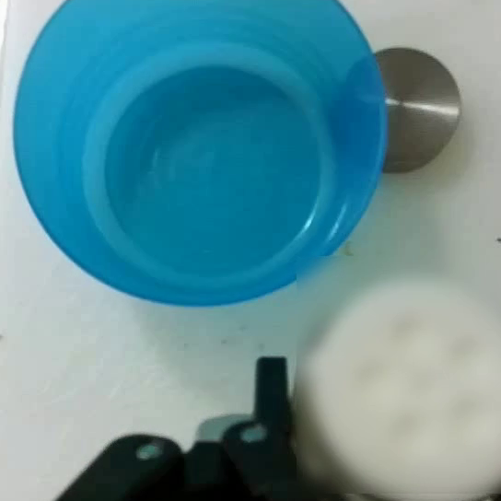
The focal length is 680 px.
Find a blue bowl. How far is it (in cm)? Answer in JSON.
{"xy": [200, 109], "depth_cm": 25.9}
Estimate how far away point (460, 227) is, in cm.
25.6
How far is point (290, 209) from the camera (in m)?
0.254
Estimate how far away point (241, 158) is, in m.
0.258
